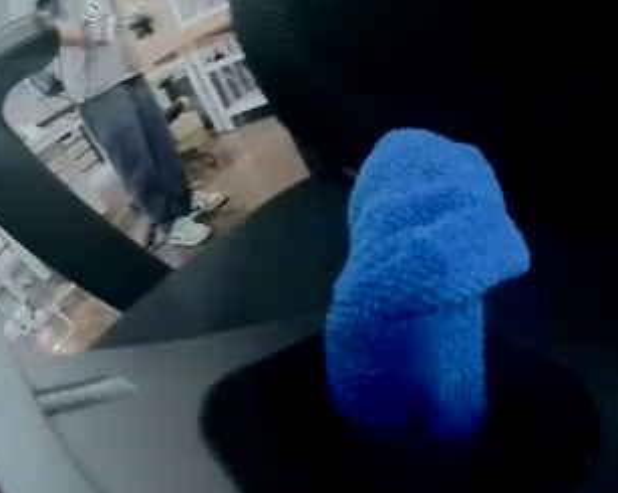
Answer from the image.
* **the surface at <260, 234> or the surface at <226, 151> farther away:** the surface at <226, 151>
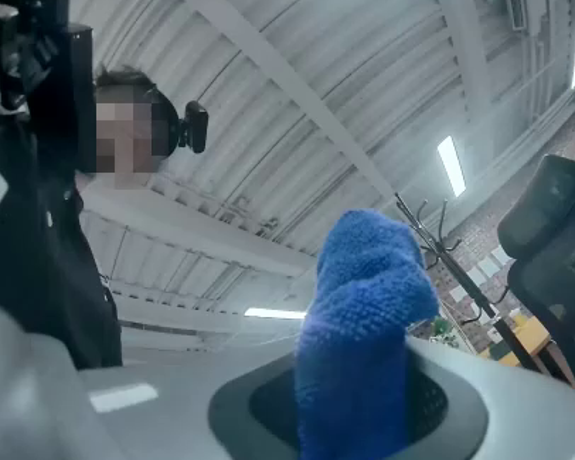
* **the blue cloth at <354, 336> or the surface at <223, 217> farther away:** the surface at <223, 217>
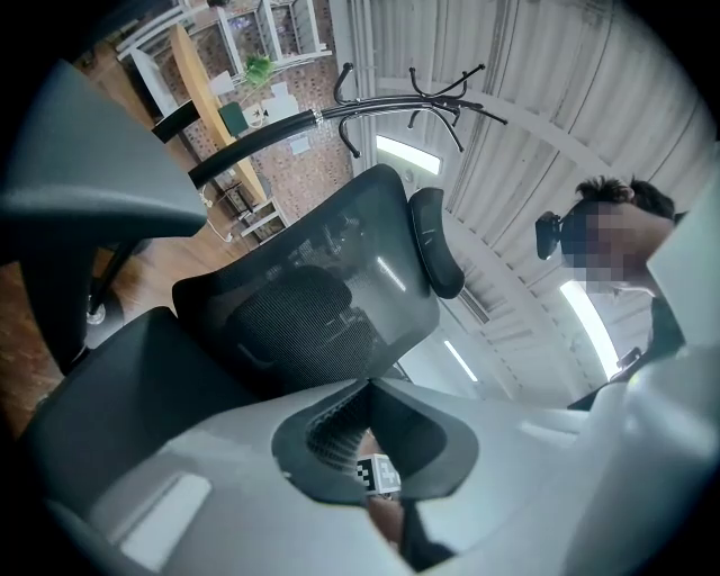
* **the surface at <456, 353> or the backrest at <315, 303> farther away:** the surface at <456, 353>
